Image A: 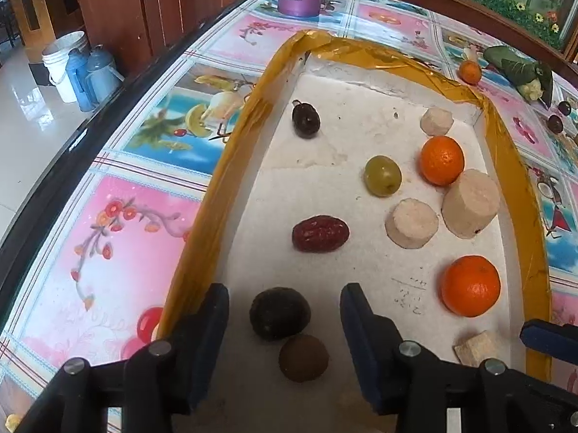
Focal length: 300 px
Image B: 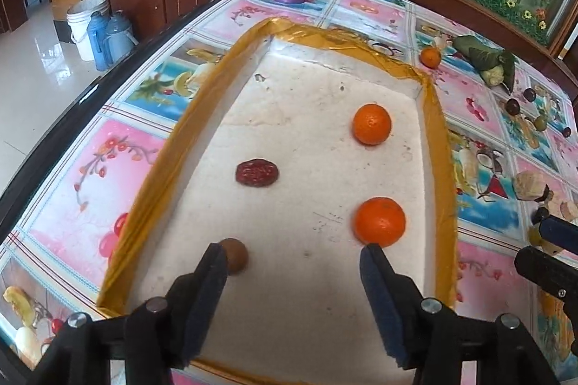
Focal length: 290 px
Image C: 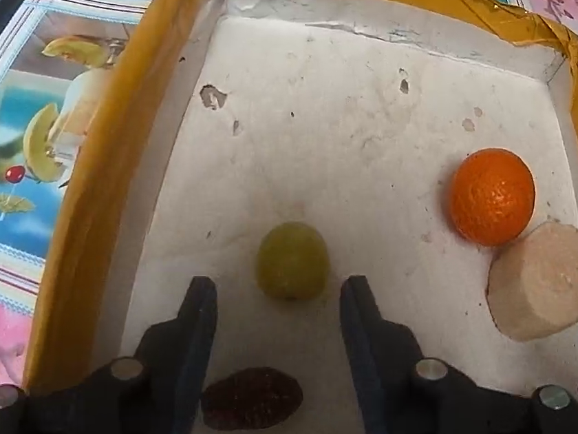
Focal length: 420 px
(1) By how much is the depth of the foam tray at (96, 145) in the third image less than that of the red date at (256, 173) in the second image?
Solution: 8.7 cm
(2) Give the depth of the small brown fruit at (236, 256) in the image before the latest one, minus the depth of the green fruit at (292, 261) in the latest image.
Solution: 2.0 cm
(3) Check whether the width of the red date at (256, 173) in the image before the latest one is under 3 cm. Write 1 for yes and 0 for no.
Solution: 1
